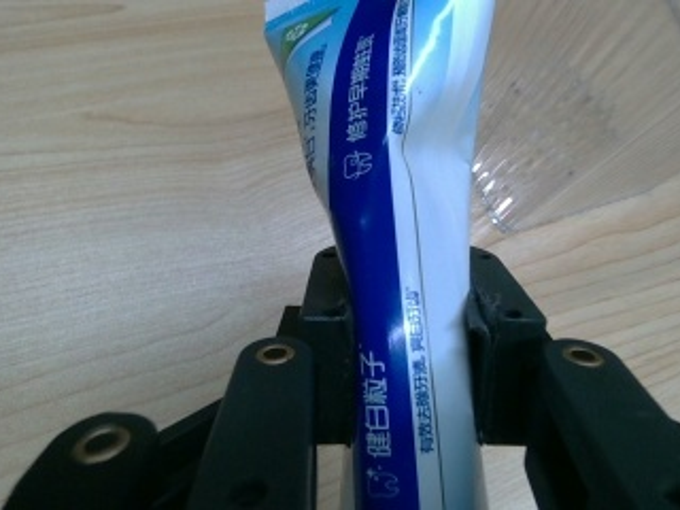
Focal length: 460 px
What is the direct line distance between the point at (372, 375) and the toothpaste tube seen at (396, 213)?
about 27 millimeters
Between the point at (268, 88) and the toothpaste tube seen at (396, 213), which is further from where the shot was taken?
the point at (268, 88)
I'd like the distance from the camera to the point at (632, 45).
about 119 millimeters
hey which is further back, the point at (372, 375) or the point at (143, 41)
the point at (143, 41)
